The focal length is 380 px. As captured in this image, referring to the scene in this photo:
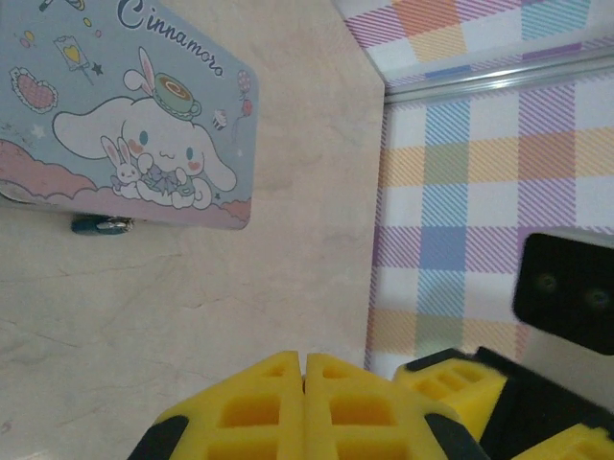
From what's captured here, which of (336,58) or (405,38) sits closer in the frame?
(336,58)

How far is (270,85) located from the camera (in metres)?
0.443

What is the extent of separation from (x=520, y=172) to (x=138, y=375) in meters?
0.714

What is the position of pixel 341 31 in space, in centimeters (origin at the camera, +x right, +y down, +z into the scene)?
(6.4, -32.7, 61.0)

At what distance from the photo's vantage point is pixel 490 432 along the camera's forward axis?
0.480 feet

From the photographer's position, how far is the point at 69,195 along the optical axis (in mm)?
179

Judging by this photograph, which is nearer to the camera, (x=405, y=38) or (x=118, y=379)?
(x=118, y=379)

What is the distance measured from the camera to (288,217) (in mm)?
481

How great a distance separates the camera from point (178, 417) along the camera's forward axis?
0.206ft

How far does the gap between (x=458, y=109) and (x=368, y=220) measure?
0.312 meters

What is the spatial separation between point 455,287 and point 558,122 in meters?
0.358

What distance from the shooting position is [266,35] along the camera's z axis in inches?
17.16

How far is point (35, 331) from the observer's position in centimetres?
23.3

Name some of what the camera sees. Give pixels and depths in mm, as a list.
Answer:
- tin box (126,104): 204 mm

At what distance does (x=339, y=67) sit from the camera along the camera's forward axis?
60.5cm

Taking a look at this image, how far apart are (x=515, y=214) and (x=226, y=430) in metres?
0.760

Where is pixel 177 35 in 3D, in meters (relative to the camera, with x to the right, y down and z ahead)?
(-0.077, -0.122, 0.232)

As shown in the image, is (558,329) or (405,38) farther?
(405,38)
